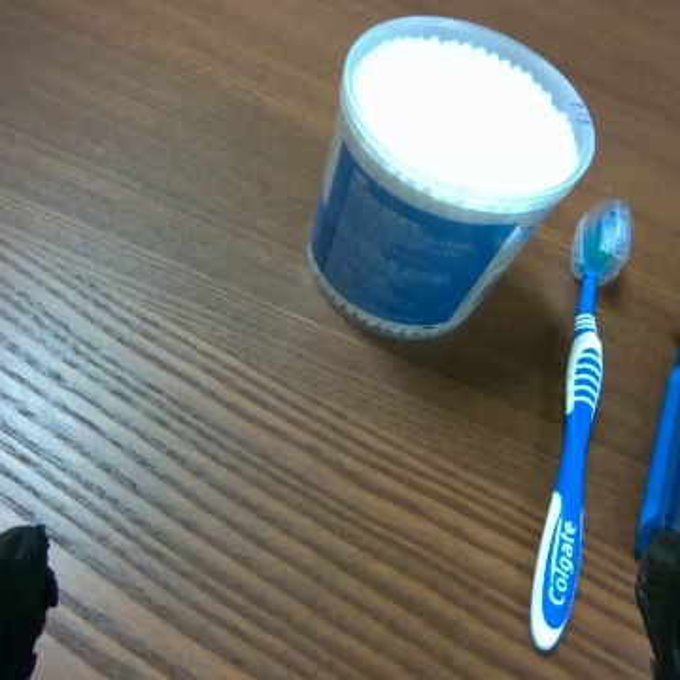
Question: Suppose a robot drags the toothbrush at column 605, row 225 a little to the right. Relative to the image, is that toward the centre or away from the centre?
Answer: Away from the centre.

Question: Would nudging the toothbrush at column 605, row 225 leftward in the camera's view give it more room from the white-lidded jar at column 425, row 229?
Answer: No.

